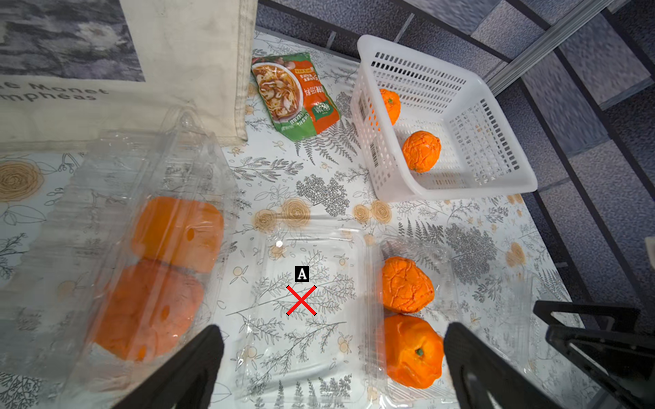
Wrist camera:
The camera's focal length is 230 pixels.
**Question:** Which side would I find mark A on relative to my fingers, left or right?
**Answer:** Left

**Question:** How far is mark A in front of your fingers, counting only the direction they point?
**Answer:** 0.131 m

